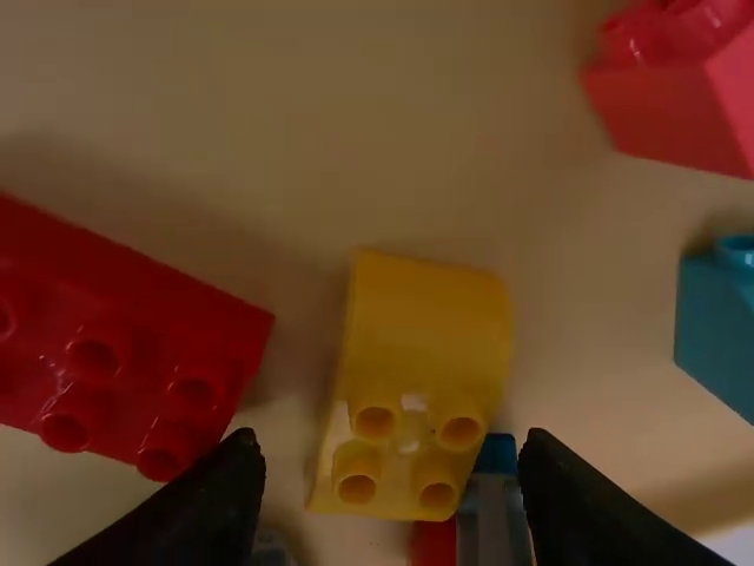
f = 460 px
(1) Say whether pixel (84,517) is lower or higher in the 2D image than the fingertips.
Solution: lower
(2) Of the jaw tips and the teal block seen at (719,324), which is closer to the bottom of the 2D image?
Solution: the jaw tips
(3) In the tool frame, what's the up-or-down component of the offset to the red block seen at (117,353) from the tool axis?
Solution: up 1.2 in
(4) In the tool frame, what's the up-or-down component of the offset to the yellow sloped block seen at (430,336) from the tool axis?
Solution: up 1.1 in
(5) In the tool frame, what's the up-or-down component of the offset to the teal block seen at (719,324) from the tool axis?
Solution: up 0.9 in
